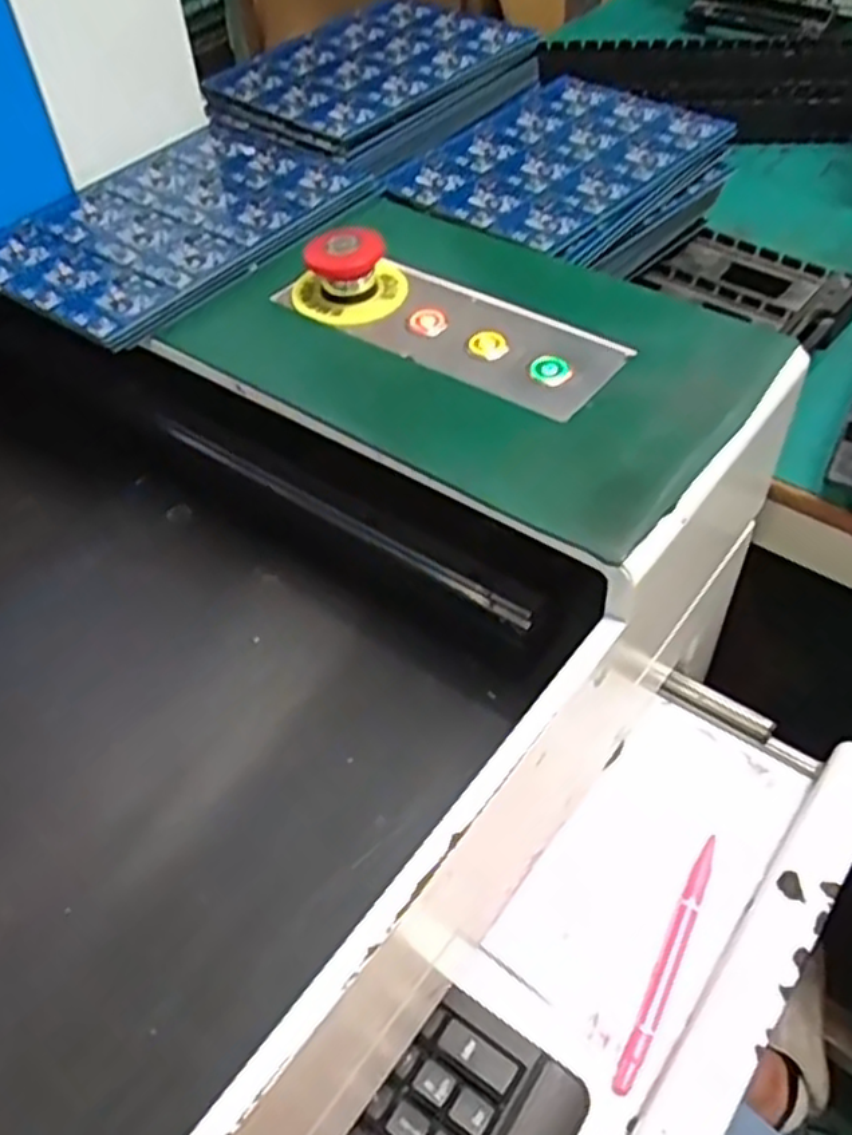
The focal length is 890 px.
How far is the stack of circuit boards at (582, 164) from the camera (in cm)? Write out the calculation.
Opposite edges: (390, 177), (660, 250)
Real span parallel to the image plane: about 17.6 cm
Span in pixels = sqrt((660 - 390)^2 + (250 - 177)^2) = 280 px
Depth = focal length * real span / span in pixels = 890 * 17.6 / 280 = 55.9 cm
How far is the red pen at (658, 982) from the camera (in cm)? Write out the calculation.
Opposite edges: (714, 836), (618, 1095)
Real span parallel to the image plane: about 13.1 cm
Span in pixels = sqrt((714 - 618)^2 + (1095 - 836)^2) = 276 px
Depth = focal length * real span / span in pixels = 890 * 13.1 / 276 = 42.2 cm
